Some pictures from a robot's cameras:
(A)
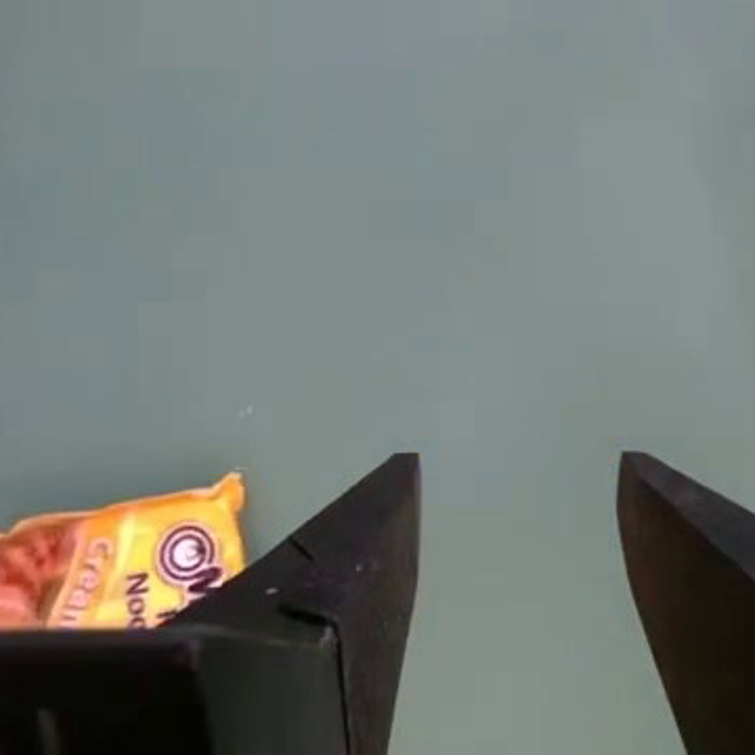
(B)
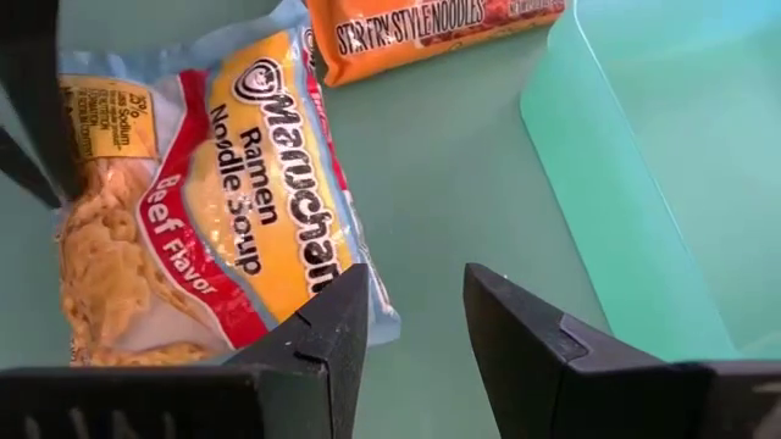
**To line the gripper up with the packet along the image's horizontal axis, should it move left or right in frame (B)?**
Left.

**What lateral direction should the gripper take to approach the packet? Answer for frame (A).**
Left.

